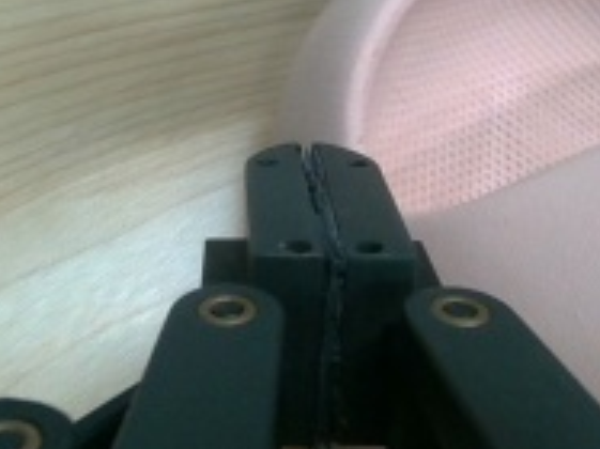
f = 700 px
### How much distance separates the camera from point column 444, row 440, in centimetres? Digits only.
6.6

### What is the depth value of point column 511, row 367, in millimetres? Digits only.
68

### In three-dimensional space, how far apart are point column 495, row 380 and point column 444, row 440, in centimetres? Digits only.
0.7

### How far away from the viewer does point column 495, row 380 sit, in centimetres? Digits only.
6.6

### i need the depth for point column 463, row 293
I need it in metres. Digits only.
0.081

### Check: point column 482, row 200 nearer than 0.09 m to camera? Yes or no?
no

